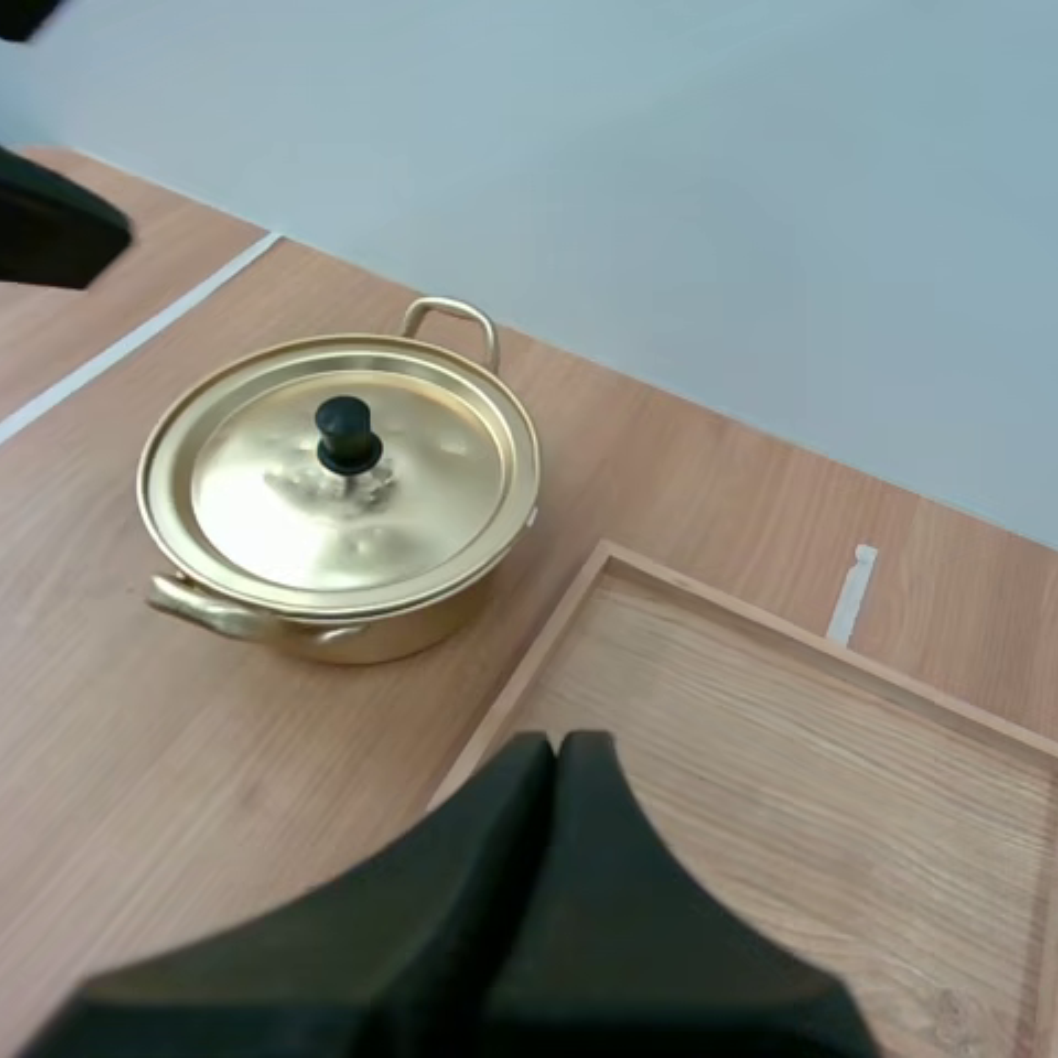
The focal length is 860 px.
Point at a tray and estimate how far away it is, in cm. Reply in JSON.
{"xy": [829, 748], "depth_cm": 39.6}
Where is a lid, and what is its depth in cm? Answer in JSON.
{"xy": [422, 474], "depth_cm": 37.6}
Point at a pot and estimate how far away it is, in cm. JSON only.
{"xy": [366, 629], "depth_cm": 34.8}
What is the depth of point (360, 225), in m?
0.554
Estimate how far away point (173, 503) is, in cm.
35.1
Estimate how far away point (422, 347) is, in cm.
42.7
